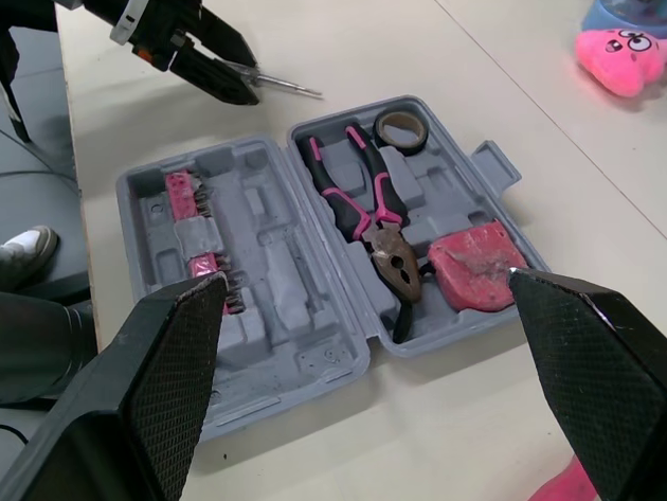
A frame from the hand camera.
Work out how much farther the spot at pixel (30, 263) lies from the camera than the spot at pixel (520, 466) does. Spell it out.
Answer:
Seventy-five centimetres.
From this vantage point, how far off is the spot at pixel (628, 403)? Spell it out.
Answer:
Six centimetres.
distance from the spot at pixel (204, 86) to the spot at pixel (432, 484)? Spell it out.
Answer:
Thirty-three centimetres.
